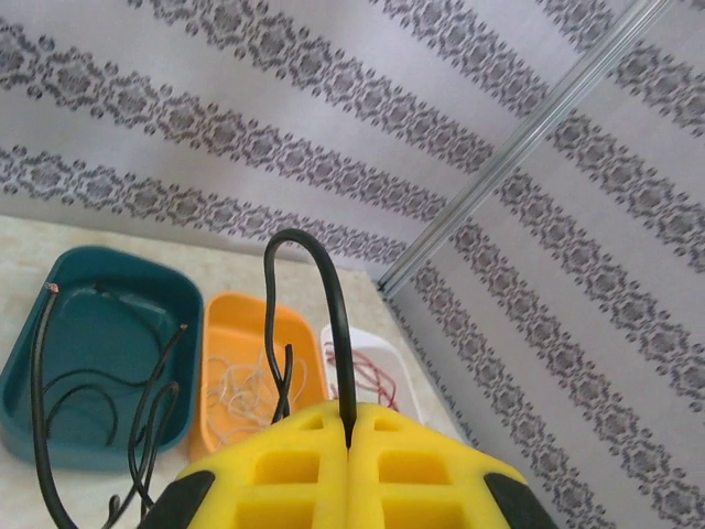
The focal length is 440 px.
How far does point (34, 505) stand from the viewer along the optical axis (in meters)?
0.361

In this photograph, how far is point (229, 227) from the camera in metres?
0.711

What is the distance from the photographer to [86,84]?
0.469 metres

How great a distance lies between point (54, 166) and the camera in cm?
52.0

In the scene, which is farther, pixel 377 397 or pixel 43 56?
pixel 377 397

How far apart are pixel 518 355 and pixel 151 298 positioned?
630mm

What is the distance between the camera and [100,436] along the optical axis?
0.424 metres

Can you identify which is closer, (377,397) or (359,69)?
(359,69)

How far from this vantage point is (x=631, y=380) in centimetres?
66.0

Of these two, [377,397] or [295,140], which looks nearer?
[295,140]

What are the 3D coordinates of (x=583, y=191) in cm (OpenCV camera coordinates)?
(41.1, -13.3, 74.2)

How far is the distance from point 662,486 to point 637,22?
0.715m

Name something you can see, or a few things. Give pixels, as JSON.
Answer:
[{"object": "thin black cable", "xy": [337, 331]}]

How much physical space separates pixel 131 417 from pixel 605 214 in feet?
2.453

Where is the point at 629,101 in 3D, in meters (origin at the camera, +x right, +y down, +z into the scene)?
(0.466, -0.272, 0.702)

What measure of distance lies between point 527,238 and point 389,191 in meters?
0.272

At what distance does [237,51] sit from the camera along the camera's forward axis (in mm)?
509

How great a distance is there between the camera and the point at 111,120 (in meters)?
0.509
